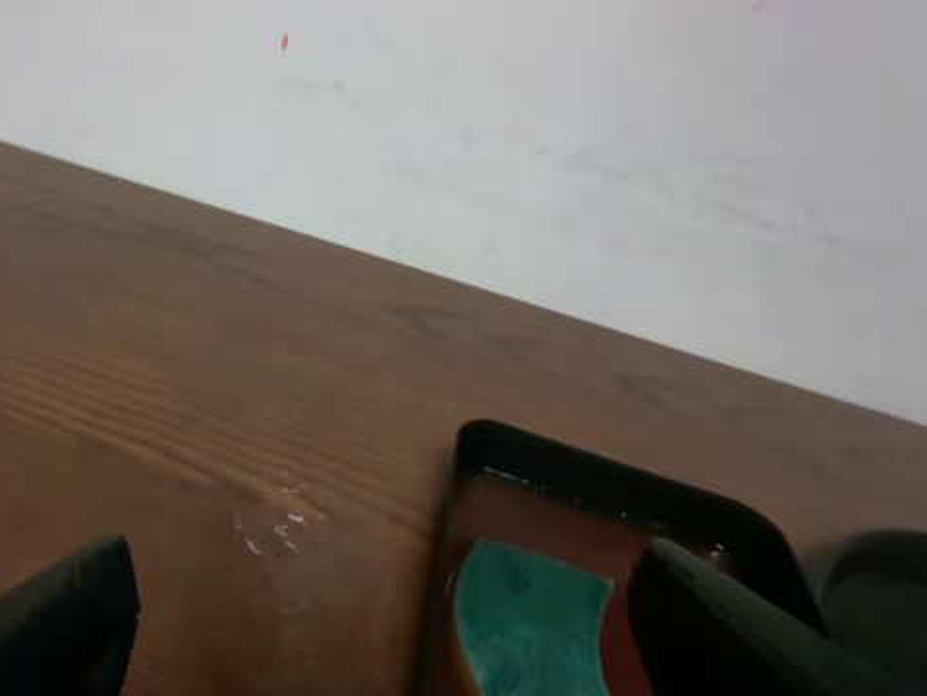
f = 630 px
### Are the gripper fingertips closer than 10 cm to the green sponge at pixel <528, 600>? True or false?
false

